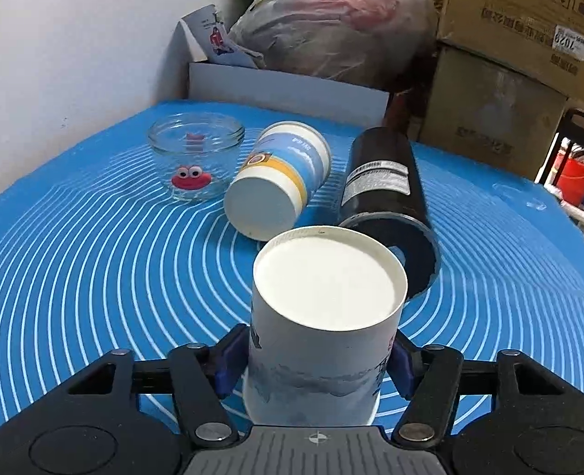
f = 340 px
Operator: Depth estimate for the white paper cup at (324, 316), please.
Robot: 8.8 cm.
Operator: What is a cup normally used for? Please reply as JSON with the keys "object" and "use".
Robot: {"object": "cup", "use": "holding drinks"}
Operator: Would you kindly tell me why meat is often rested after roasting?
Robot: To help it keep its juices.
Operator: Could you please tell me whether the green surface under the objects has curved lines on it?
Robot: Yes, but the surface is blue, not green.
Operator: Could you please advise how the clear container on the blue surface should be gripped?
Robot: Gently, by its sides.
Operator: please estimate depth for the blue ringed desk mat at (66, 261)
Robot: 20.6 cm.
